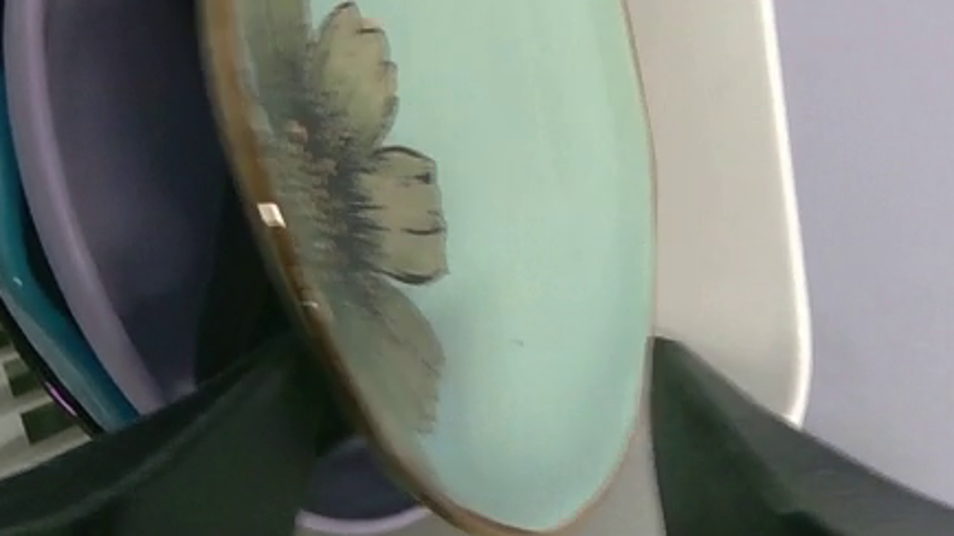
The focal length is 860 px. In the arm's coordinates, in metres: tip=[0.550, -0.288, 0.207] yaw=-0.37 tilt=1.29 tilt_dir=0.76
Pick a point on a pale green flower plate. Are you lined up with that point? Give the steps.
Pale green flower plate: at (427, 97)
Spot straight below the gripper: (389, 356)
Error right in the image ~ 0.018 m
Error up in the image ~ 0.058 m
Image right, in the arm's axes = (cos(yaw), sin(yaw)) = (cos(-0.37), sin(-0.37)) = (0.932, -0.362)
Image up, in the arm's axes = (-sin(yaw), cos(yaw)) = (0.362, 0.932)
Move = error right * image right + error up * image up = 0.018 * (0.932, -0.362) + 0.058 * (0.362, 0.932) = (0.038, 0.048) m
Goal = tip + move = (0.550, -0.288) + (0.038, 0.048) = (0.588, -0.240) m
Distance to move = sqrt(0.038**2 + 0.048**2) = 0.061 m
Lined up (within 0.02 m)? 0.061 >= 0.02, so no
